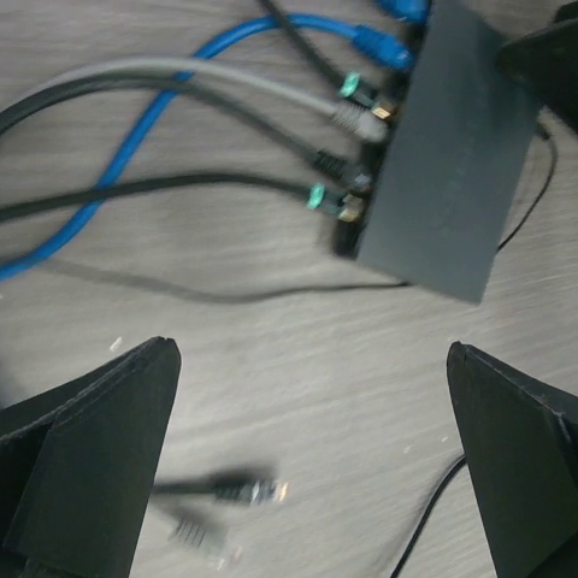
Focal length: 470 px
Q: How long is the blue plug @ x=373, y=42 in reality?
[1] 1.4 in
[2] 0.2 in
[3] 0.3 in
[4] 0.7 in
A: 1
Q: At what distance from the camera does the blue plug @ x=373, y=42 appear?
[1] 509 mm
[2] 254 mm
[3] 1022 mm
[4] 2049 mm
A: 2
